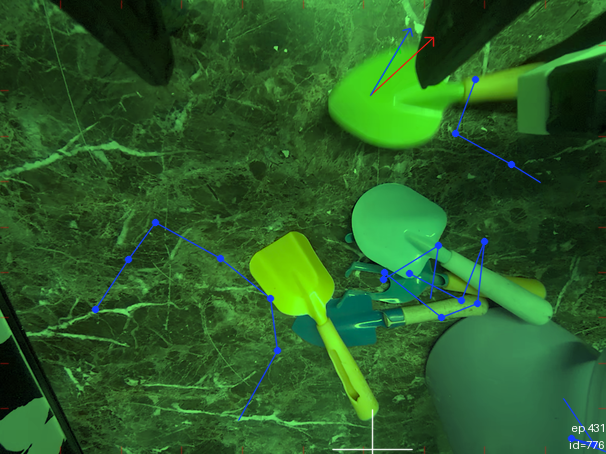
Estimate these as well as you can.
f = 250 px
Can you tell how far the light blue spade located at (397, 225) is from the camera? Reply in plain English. The depth is 0.256 meters.
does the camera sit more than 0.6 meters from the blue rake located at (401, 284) No.
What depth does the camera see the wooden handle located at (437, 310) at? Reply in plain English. About 0.280 meters from the camera.
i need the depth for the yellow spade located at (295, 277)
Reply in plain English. About 0.270 meters from the camera.
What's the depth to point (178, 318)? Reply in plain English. Estimated at 0.297 meters.
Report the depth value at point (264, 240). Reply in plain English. Approximately 0.266 meters.
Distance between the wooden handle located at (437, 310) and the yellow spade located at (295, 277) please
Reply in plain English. 0.157 meters or so.
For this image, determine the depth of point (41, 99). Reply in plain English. Maybe 0.215 meters.
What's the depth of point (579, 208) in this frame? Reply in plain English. Depth: 0.262 meters.
